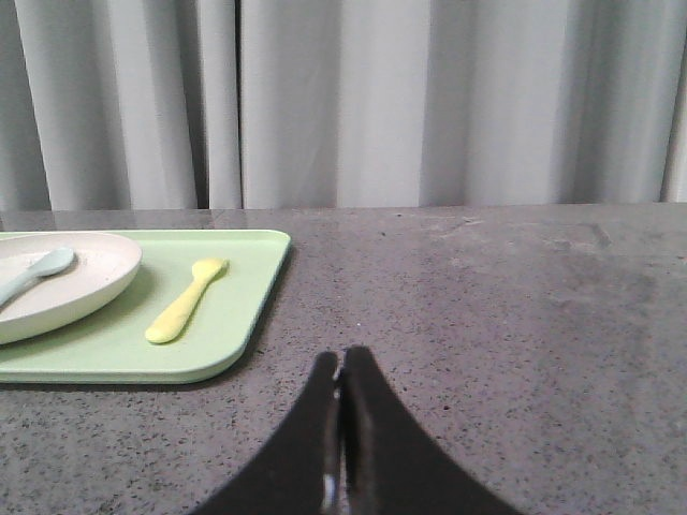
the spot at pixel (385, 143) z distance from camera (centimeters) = 65
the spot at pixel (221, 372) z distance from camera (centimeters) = 32
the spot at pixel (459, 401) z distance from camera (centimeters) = 29
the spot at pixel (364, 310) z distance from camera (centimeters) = 39
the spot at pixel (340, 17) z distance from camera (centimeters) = 61
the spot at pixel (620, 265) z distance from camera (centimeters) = 46
